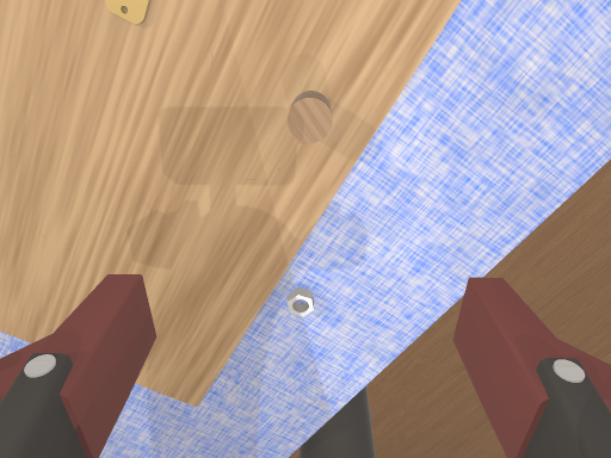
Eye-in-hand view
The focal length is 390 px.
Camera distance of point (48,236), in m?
about 0.296 metres
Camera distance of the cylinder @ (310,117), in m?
about 0.223 metres
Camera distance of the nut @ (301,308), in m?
about 0.315 metres
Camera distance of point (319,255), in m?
about 0.298 metres
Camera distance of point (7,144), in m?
about 0.264 metres
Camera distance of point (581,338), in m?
about 1.376 metres
